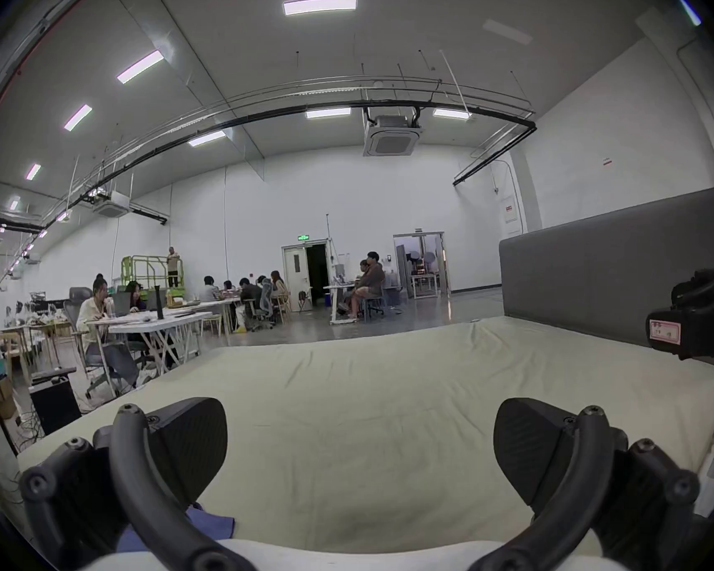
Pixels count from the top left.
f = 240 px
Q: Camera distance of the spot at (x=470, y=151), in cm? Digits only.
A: 725.0
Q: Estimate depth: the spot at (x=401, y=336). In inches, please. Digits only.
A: 51.2
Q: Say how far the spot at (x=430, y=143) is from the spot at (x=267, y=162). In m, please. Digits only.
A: 5.642
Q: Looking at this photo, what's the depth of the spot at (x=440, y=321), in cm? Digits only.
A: 383.9
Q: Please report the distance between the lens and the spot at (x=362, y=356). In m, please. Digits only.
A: 1.044
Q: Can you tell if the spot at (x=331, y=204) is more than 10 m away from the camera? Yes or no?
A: No
